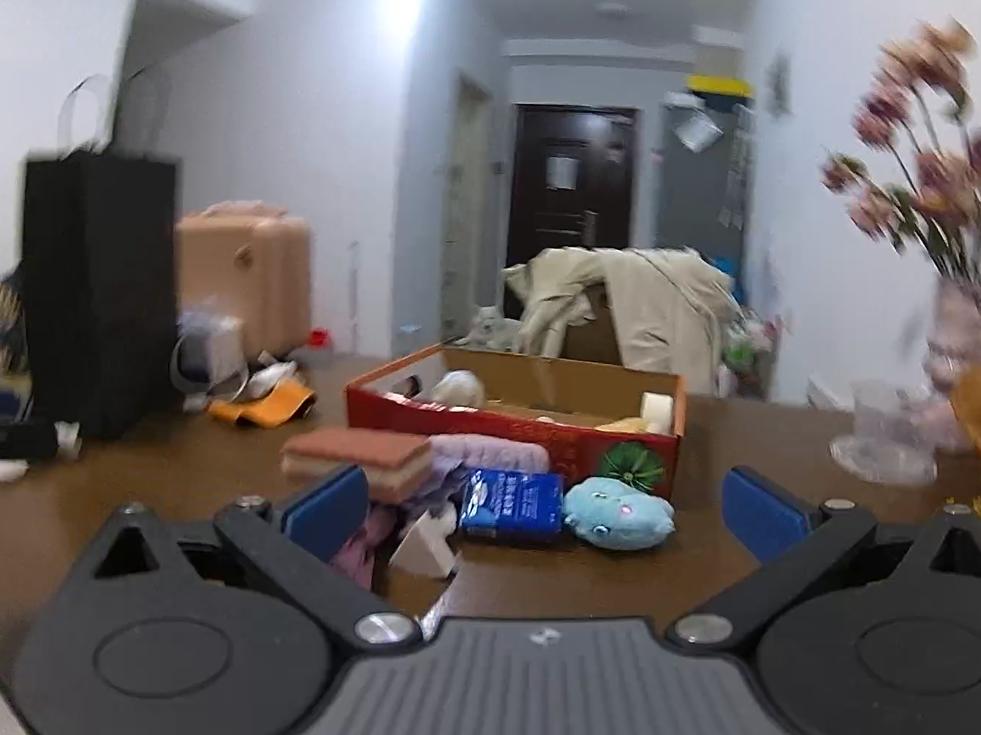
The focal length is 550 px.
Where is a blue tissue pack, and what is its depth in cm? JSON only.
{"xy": [513, 505], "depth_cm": 40.3}
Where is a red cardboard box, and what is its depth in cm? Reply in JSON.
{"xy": [517, 435], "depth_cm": 47.8}
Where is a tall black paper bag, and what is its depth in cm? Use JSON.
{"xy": [100, 289], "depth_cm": 43.6}
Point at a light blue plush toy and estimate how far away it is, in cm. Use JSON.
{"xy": [619, 512], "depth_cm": 39.4}
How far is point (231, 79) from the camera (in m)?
2.962
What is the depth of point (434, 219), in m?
3.545
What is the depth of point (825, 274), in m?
1.545
